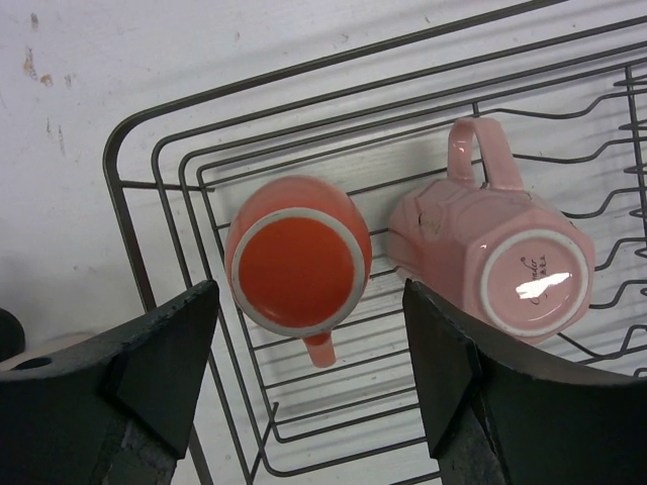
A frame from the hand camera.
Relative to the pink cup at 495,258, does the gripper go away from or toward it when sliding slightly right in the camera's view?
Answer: Toward.
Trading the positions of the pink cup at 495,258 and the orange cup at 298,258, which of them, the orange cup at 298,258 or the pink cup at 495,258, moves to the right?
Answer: The orange cup.
